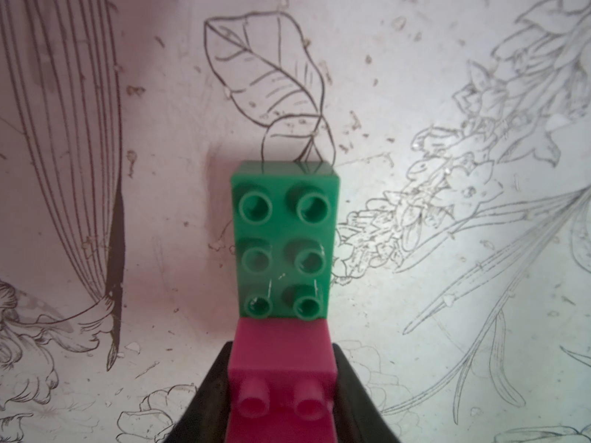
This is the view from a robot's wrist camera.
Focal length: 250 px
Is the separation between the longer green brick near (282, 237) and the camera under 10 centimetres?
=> Yes.
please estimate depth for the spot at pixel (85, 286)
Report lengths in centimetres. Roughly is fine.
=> I'd say 11 centimetres.
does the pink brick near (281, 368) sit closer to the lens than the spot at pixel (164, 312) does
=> Yes.
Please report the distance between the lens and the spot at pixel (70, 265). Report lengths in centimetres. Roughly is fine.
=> Around 10 centimetres.
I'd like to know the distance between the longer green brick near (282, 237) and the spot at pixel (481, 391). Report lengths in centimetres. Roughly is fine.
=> Approximately 13 centimetres.
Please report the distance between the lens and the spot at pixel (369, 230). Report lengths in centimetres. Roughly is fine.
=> Maybe 10 centimetres.
